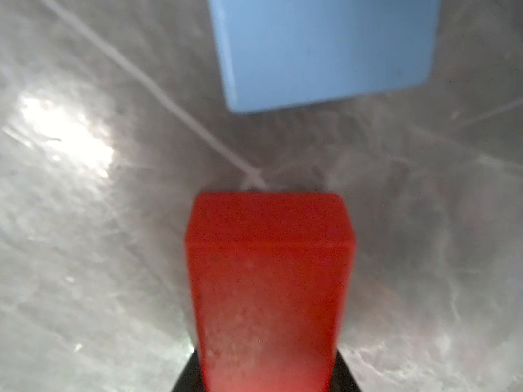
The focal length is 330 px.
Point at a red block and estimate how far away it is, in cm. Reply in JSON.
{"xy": [274, 373], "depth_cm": 7.3}
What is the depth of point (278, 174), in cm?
6.9
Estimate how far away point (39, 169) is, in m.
0.063
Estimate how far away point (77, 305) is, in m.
0.080
